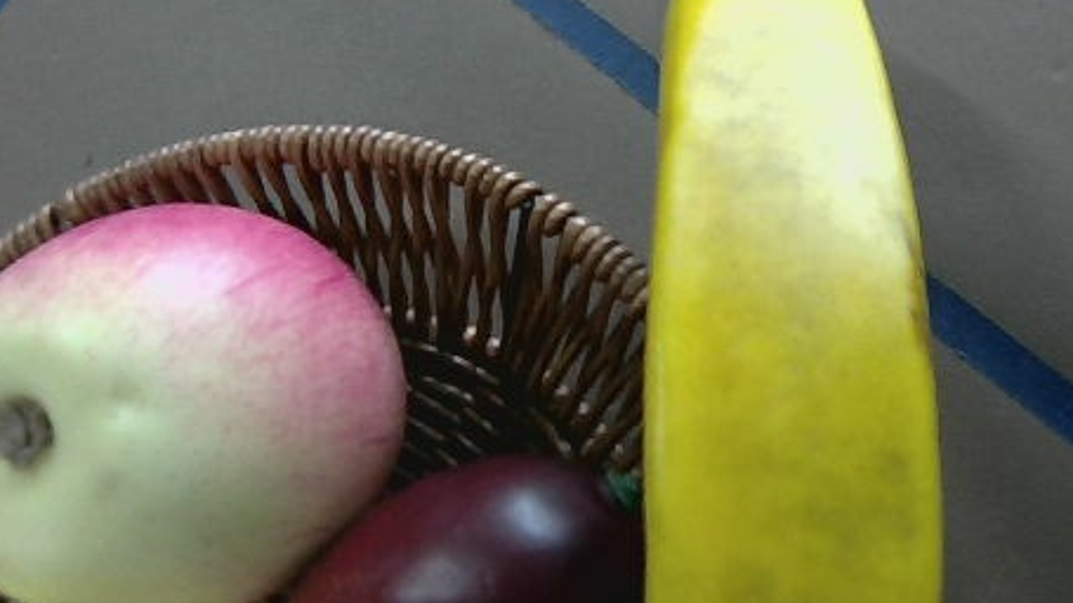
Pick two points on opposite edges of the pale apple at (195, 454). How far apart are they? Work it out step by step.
Physical span ~ 7.5 cm
Edges: (15, 263), (300, 565)
Apparent span = sqrt((300 - 15)**2 + (565 - 263)**2) = 415 px
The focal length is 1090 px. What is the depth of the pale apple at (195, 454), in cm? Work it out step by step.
Depth = focal length * physical span / apparent span = 1090 * 7.5 / 415 = 19.7 cm
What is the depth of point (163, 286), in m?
0.19
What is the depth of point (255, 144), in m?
0.23
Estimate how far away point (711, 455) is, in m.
0.12
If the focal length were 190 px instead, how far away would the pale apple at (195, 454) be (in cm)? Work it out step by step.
Depth = focal length * physical span / apparent span = 190 * 7.5 / 415 = 3.4 cm
